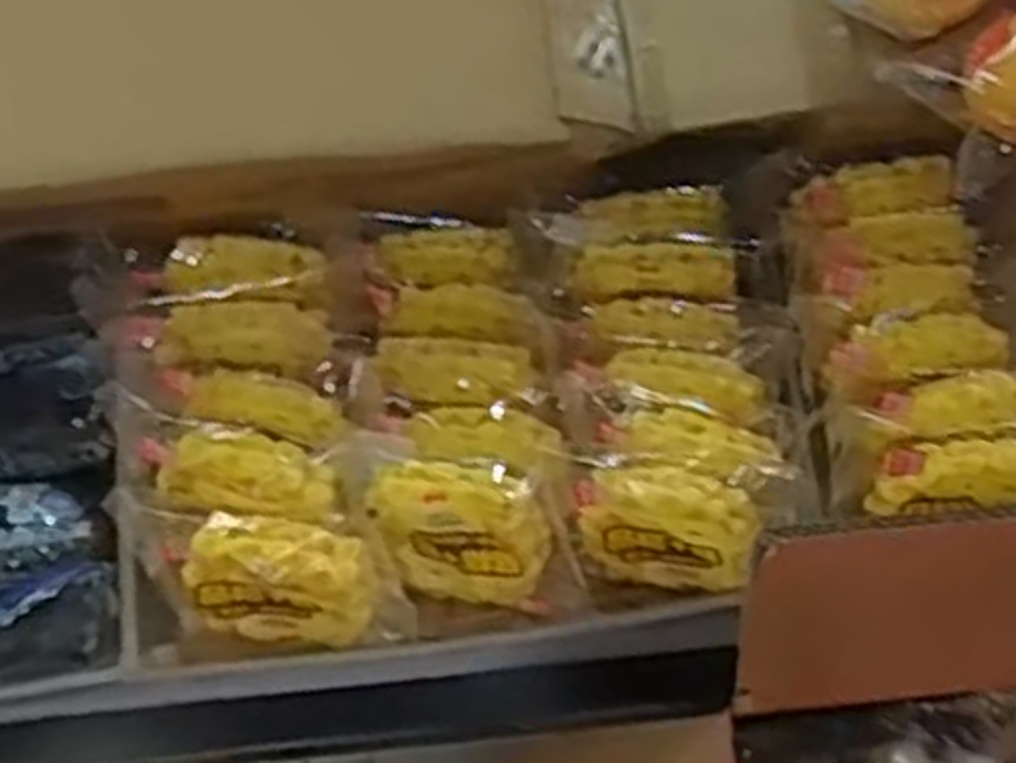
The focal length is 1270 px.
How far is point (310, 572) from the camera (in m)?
0.539
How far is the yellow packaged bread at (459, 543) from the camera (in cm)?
56.2
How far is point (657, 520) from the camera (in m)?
0.536
